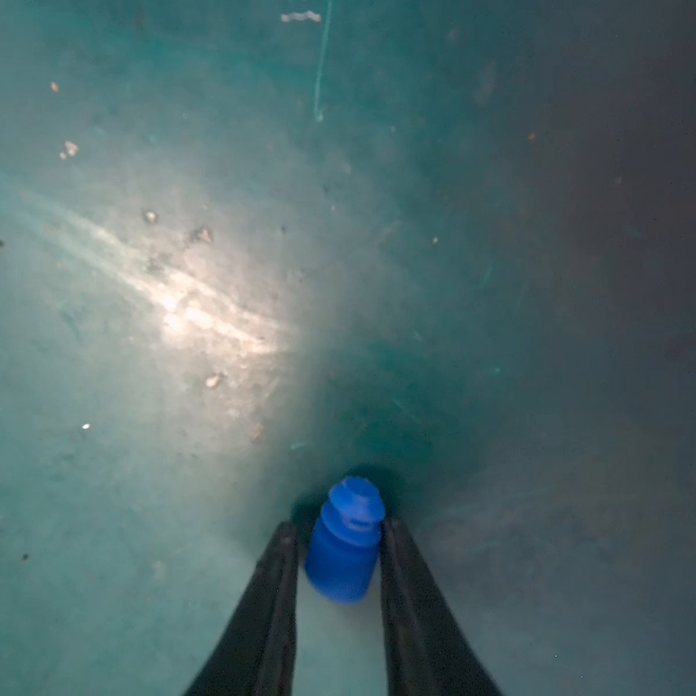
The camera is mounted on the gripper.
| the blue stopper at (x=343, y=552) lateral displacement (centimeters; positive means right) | 0.2 |
